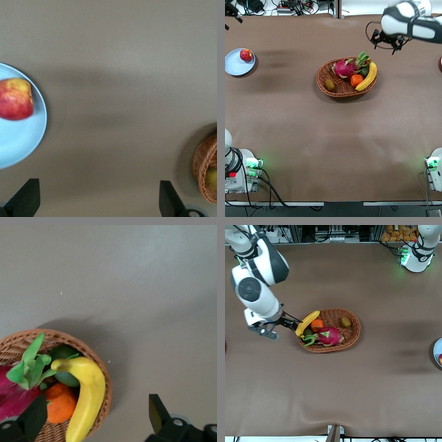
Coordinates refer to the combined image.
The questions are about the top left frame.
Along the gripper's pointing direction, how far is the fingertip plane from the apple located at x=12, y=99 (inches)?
6.6 inches.
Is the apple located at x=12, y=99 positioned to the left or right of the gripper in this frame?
Left.
